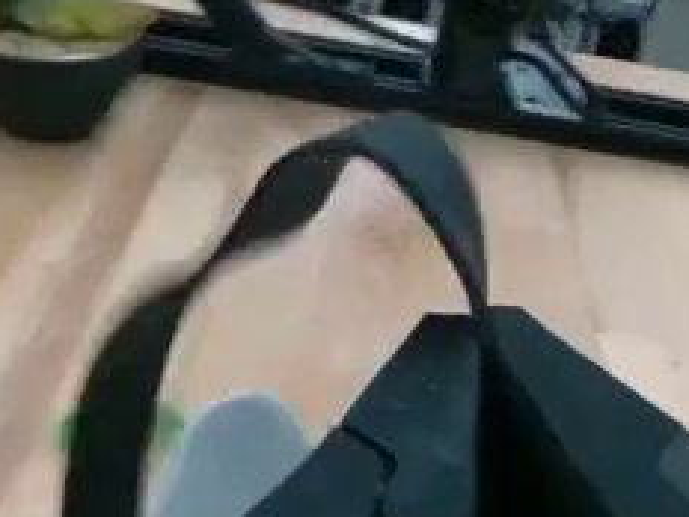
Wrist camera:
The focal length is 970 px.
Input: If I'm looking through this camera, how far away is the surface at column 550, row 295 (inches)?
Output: 19.4
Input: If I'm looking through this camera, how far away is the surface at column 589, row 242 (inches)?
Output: 21.4
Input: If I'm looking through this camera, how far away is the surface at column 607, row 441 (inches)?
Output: 2.8
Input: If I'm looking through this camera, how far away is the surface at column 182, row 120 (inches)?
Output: 23.0
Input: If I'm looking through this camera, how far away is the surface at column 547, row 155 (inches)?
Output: 24.6
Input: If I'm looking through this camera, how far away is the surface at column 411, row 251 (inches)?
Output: 20.0
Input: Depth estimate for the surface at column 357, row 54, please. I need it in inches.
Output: 26.4
